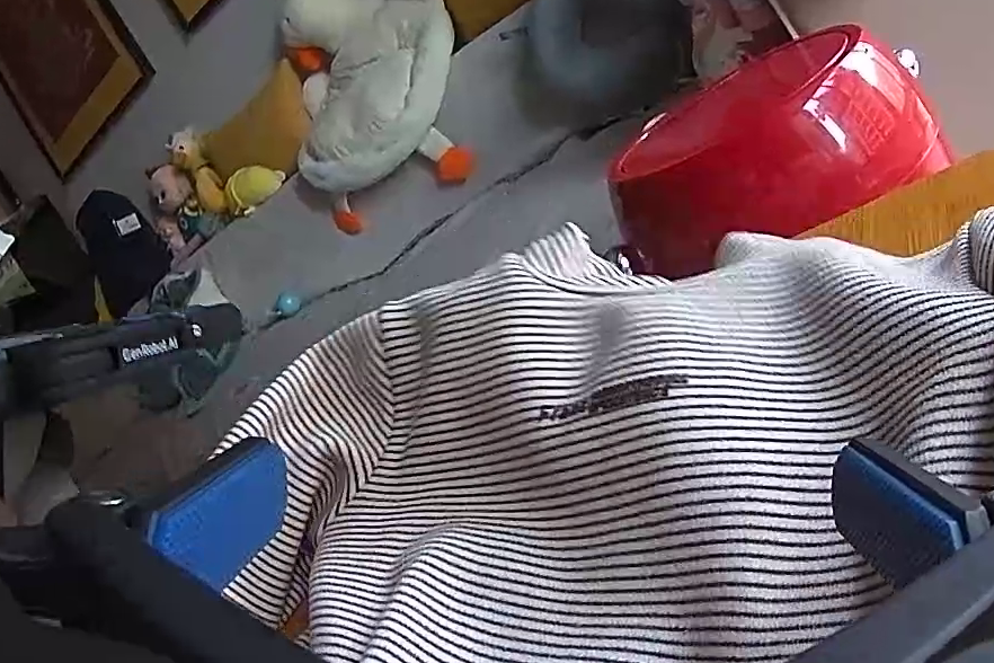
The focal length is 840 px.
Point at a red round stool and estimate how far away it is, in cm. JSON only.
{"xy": [818, 126], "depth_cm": 52.3}
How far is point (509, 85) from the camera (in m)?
1.585
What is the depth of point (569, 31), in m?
1.426
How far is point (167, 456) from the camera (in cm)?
150.5
